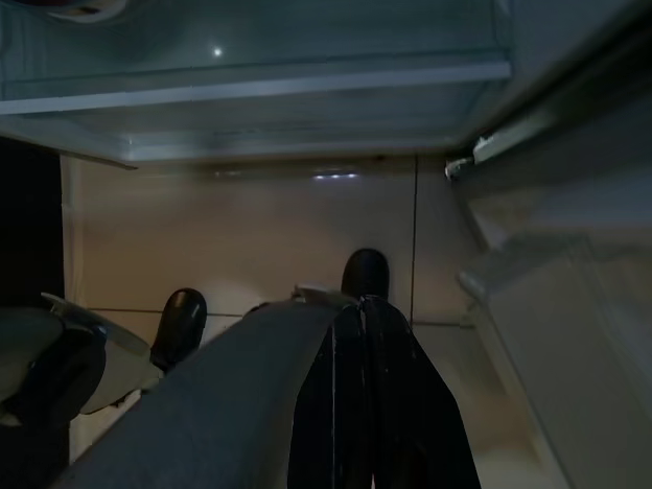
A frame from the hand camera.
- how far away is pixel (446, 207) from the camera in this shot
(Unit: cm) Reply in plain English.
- The distance between the lens and pixel (446, 207) is 65.9 cm.
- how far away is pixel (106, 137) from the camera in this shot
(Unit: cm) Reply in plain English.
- The distance between the lens and pixel (106, 137) is 56.4 cm.
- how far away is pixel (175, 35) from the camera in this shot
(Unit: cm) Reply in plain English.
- The distance between the lens and pixel (175, 35) is 38.8 cm.
